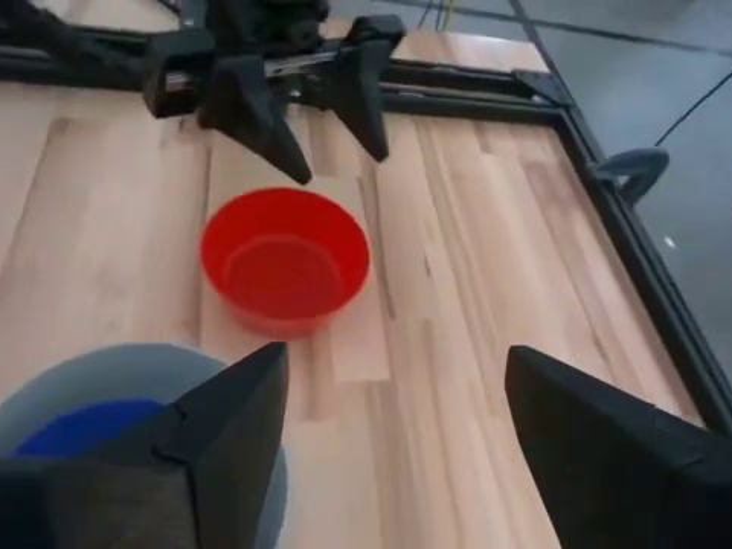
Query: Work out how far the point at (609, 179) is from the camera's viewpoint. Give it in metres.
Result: Approx. 0.520 m
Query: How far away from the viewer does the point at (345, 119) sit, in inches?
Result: Approx. 13.9 in
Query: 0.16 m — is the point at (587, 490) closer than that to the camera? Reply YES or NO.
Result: YES
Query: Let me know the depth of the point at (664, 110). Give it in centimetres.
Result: Approx. 244.2 cm
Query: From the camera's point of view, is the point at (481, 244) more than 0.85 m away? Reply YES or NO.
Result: NO
